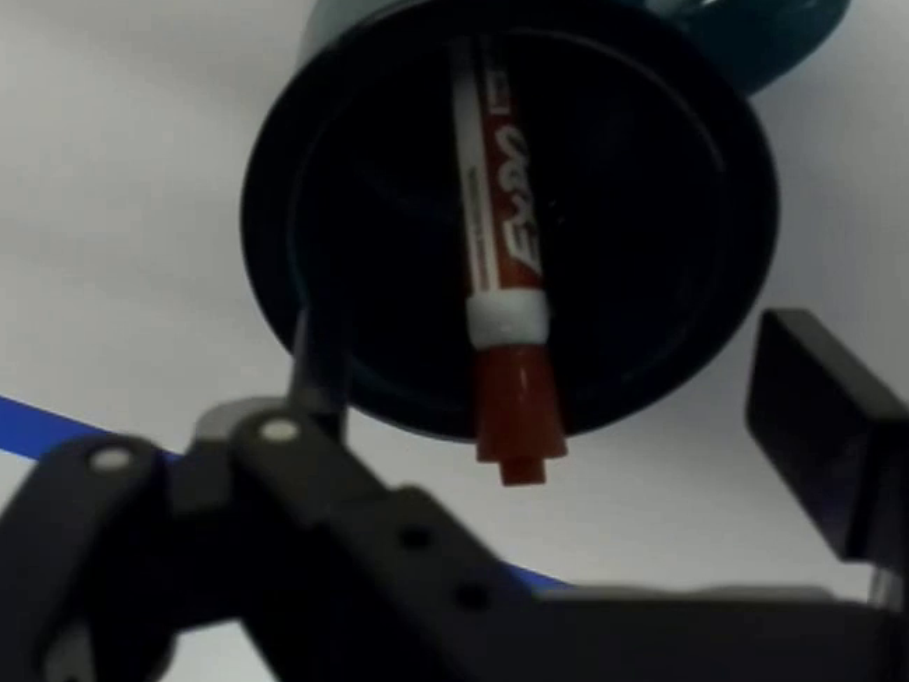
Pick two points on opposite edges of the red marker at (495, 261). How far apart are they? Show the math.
Physical span ≈ 1.5 cm
Endpoints: (466, 265), (540, 256)
Span in pixels = √((540 - 466)² + (265 - 256)²) = 75 px
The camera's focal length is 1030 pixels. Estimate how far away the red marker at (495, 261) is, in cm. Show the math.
Distance from the camera = focal length · physical span / span in pixels = 1030 · 1.5 / 75 = 20.6 cm
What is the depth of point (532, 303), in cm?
21.2
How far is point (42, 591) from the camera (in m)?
0.093
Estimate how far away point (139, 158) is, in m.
0.293
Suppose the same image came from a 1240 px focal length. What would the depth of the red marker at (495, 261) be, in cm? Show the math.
Distance from the camera = focal length · physical span / span in pixels = 1240 · 1.5 / 75 = 24.8 cm
